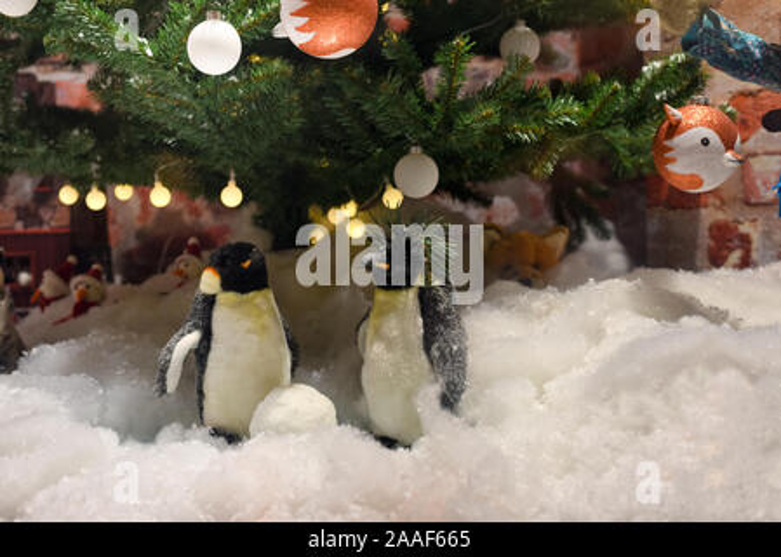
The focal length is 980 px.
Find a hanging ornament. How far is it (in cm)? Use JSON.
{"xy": [696, 148], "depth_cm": 95.1}
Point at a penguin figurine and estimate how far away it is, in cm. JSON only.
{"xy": [409, 354], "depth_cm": 101.1}
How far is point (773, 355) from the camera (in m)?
0.924
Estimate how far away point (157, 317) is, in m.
1.383
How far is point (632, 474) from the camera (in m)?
0.842
